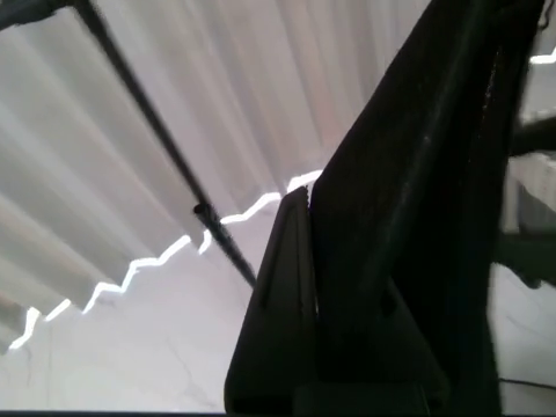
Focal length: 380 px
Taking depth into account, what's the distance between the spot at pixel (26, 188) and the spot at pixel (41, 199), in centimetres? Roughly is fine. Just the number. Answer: 6
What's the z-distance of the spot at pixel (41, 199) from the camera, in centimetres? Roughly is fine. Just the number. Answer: 118
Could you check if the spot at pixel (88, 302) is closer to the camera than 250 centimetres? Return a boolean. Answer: True
